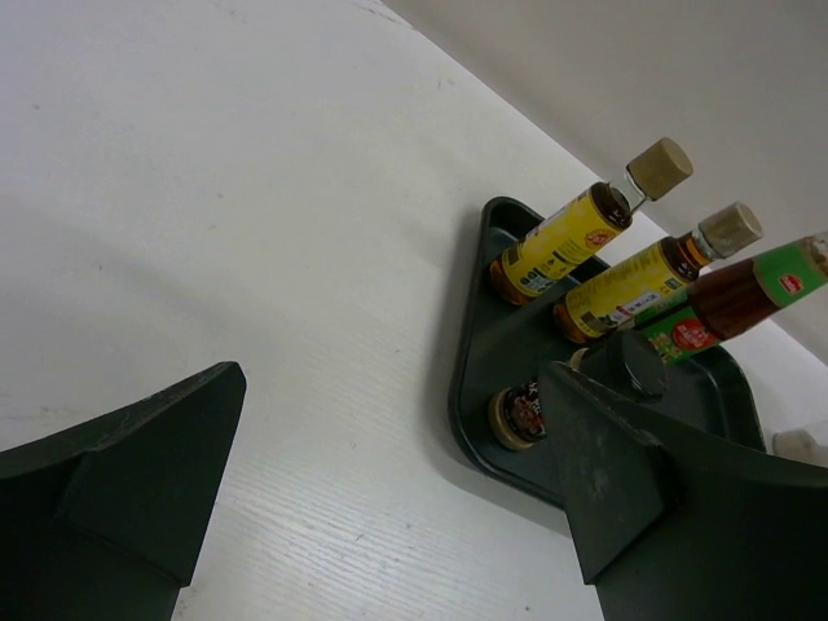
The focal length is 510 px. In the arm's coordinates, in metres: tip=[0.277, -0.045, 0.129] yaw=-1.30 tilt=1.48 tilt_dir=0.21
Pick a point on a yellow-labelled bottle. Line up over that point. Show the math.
Yellow-labelled bottle: pixel (573, 233)
Spot straight below the gripper: (255, 474)
Error right in the image: about 0.160 m
Error up in the image: about 0.161 m
Image right, in the arm's axes = (cos(yaw), sin(yaw)) = (cos(-1.30), sin(-1.30)) = (0.267, -0.964)
Image up, in the arm's axes = (-sin(yaw), cos(yaw)) = (0.964, 0.267)
Move = error right * image right + error up * image up = 0.160 * (0.267, -0.964) + 0.161 * (0.964, 0.267) = (0.198, -0.111) m
Target = tip + move = (0.277, -0.045) + (0.198, -0.111) = (0.475, -0.156) m
Distance to move = sqrt(0.198^2 + (-0.111)^2) = 0.227 m
Lined up before moving (within 0.02 m)? 0.227 >= 0.02, so no
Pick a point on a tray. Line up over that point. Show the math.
Tray: pixel (507, 342)
Spot straight below the gripper: (255, 474)
Error right in the image: about 0.169 m
Error up in the image: about 0.121 m
Image right, in the arm's axes = (cos(yaw), sin(yaw)) = (cos(-1.30), sin(-1.30)) = (0.267, -0.964)
Image up, in the arm's axes = (-sin(yaw), cos(yaw)) = (0.964, 0.267)
Move = error right * image right + error up * image up = 0.169 * (0.267, -0.964) + 0.121 * (0.964, 0.267) = (0.162, -0.131) m
Target = tip + move = (0.277, -0.045) + (0.162, -0.131) = (0.439, -0.176) m
Distance to move = sqrt(0.162^2 + (-0.131)^2) = 0.208 m
Lined up before moving (within 0.02 m)? 0.208 >= 0.02, so no
